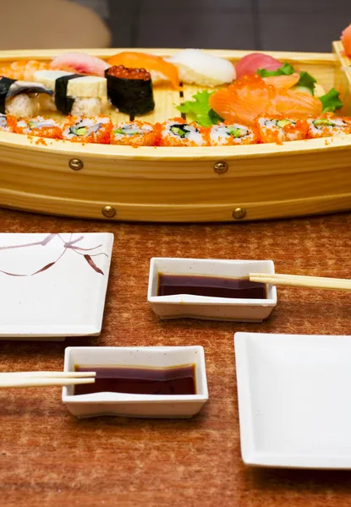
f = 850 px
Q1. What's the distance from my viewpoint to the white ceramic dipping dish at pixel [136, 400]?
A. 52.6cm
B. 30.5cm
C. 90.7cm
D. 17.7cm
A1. A

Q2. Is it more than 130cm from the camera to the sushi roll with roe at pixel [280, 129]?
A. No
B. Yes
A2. A

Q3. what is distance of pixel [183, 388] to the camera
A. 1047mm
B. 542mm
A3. B

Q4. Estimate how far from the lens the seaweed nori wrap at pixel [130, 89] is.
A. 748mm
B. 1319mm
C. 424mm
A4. A

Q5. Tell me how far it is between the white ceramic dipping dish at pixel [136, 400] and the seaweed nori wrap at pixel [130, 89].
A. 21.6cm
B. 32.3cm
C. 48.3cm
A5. B

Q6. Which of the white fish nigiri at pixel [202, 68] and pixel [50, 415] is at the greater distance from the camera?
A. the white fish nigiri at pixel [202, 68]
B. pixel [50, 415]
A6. A

